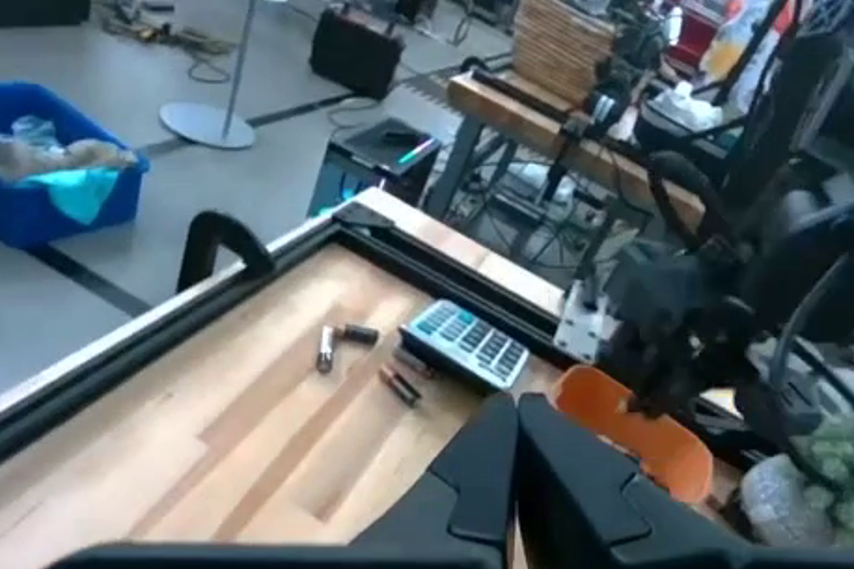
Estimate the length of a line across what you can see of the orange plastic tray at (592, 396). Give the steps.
Actual size ≈ 16.3 cm
Edges: (565, 375), (710, 486)
Apparent size = √((710 - 565)² + (486 - 375)²) = 183 px
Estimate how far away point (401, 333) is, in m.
0.57
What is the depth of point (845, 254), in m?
0.30
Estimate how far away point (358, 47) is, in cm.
375.7
